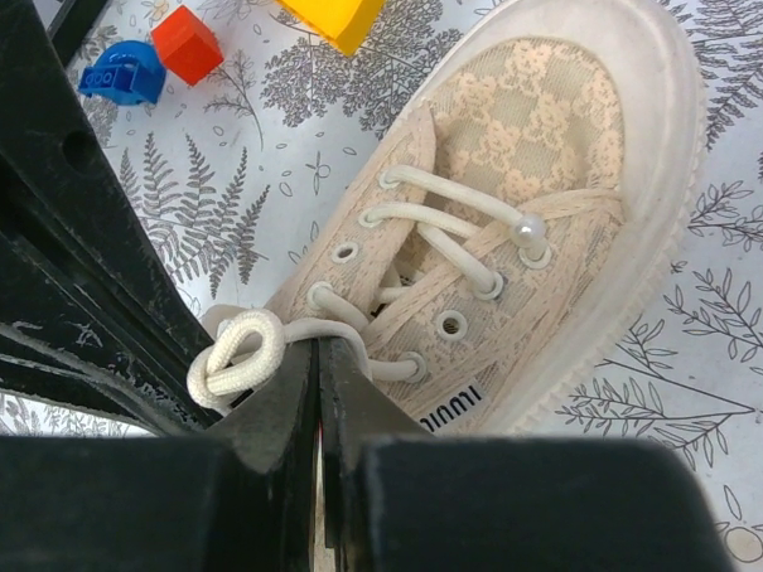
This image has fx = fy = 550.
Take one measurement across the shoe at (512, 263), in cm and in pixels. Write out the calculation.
Actual size: about 9.5 cm
Edge pixels: (376, 153), (612, 344)
Size in the image = sqrt((612 - 376)^2 + (344 - 153)^2) = 304 px
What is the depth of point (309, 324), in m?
0.139
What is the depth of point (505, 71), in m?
0.171
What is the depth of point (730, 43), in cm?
18.7
